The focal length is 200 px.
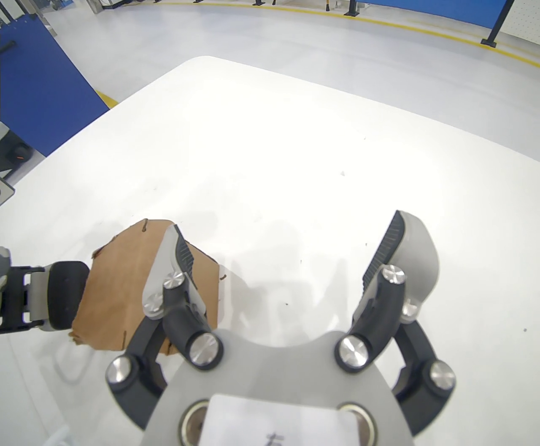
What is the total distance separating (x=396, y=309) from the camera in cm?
6.4

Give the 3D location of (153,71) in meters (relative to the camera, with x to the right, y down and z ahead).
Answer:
(-1.339, -1.549, 2.078)

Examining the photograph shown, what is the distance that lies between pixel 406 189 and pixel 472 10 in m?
3.081

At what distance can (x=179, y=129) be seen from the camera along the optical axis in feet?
1.225

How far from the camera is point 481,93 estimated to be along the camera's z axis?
1450 millimetres

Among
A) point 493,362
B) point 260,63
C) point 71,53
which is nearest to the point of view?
point 493,362

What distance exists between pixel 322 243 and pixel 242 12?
399.6 centimetres

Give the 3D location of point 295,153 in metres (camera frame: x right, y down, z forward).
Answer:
(0.030, -0.095, 0.317)

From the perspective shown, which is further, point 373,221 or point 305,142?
point 305,142

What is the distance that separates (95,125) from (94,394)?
19.23 inches

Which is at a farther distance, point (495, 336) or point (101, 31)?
point (101, 31)

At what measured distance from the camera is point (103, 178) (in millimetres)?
326

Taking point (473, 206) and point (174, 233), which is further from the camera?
point (473, 206)

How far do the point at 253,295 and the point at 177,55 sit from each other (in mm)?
3002

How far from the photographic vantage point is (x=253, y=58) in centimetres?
199.1

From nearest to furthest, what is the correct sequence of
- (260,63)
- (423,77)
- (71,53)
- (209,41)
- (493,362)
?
(493,362)
(423,77)
(260,63)
(209,41)
(71,53)

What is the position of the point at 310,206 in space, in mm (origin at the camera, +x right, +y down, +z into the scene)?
(45, -10, 267)

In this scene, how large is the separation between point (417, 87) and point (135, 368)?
2119 millimetres

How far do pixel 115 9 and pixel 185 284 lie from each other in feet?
21.534

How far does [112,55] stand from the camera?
2475mm

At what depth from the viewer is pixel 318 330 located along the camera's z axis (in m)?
0.196

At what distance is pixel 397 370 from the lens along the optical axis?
0.572 feet

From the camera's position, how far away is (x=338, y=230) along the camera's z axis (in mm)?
247
